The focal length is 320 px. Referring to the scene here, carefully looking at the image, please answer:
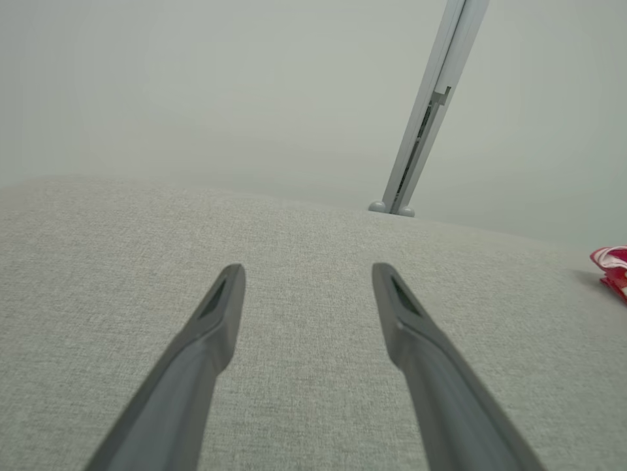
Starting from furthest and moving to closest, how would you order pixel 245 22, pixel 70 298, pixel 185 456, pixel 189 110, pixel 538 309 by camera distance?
pixel 189 110 > pixel 245 22 > pixel 538 309 > pixel 70 298 > pixel 185 456

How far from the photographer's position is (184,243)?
0.28m

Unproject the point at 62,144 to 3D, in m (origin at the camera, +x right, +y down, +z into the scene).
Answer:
(-0.551, -0.201, 0.694)

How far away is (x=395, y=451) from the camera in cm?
15.5

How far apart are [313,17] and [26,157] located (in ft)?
2.29

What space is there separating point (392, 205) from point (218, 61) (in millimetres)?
491

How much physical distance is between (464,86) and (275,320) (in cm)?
64.7

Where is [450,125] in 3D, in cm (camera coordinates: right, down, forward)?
(29.5, -23.6, 68.3)

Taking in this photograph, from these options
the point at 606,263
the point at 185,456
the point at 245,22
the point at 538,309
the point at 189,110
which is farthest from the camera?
the point at 189,110

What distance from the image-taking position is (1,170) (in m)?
0.72

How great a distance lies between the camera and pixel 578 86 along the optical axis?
0.64 meters

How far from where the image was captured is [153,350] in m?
0.18

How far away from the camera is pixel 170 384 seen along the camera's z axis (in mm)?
64

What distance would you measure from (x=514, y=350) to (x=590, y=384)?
0.06 m

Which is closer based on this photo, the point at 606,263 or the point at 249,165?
the point at 606,263

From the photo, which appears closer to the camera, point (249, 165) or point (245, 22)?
point (245, 22)

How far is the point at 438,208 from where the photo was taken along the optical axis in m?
0.79

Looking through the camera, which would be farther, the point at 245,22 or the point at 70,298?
the point at 245,22

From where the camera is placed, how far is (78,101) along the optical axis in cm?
64.9

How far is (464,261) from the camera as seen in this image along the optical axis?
1.081 ft

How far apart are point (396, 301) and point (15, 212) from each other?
1.195ft

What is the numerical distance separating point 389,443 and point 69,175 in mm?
455

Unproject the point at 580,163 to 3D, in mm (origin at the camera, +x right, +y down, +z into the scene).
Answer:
(624, -169, 722)
